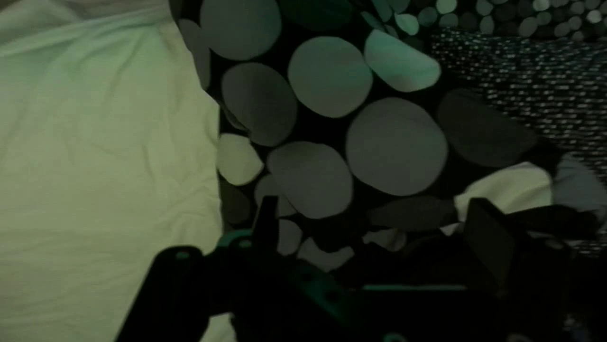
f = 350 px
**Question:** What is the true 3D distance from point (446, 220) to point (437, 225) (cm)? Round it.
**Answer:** 2 centimeters

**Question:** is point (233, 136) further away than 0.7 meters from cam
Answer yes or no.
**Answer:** no

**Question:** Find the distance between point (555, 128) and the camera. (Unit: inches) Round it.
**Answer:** 18 inches

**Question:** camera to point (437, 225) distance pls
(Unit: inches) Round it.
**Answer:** 20 inches

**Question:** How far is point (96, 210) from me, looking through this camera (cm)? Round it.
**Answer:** 62 centimeters

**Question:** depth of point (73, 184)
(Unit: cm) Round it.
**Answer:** 60 centimeters

